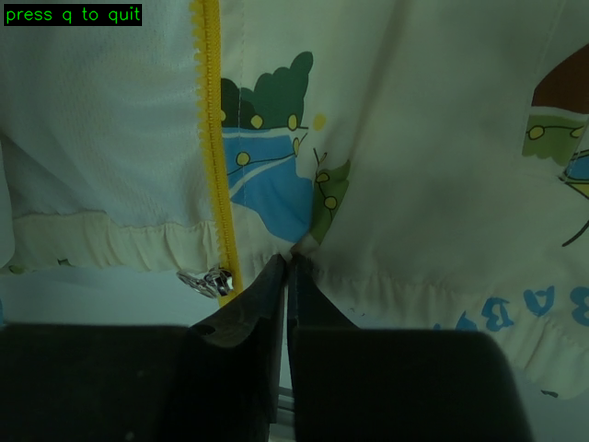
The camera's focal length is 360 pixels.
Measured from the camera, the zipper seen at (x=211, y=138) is 12.2 cm away.
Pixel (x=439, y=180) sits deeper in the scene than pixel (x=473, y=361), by 8.4 cm.
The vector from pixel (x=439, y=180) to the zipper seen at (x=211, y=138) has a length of 7.7 cm.
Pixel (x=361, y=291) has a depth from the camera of 14.2 cm.
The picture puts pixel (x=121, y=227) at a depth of 15.0 cm.
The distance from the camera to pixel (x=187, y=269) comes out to 15.2 cm.
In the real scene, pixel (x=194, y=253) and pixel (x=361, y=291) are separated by 6.9 cm, point to point.
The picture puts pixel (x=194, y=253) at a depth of 14.7 cm.
